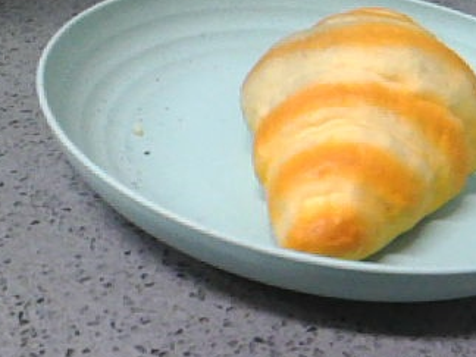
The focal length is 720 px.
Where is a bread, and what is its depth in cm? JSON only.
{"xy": [362, 125], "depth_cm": 20.8}
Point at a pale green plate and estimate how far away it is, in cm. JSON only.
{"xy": [141, 96], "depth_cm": 26.6}
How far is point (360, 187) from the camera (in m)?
0.201
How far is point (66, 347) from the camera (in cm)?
17.5
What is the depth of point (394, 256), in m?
0.221
